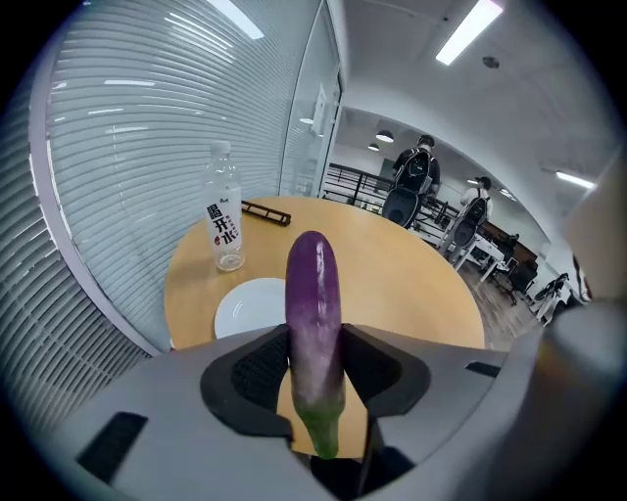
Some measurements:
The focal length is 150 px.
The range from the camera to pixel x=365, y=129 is 3.155 meters.
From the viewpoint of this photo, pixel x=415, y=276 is 0.380 meters away.
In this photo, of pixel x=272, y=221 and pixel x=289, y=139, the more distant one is pixel x=289, y=139.
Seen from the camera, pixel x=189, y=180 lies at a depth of 0.373 meters.
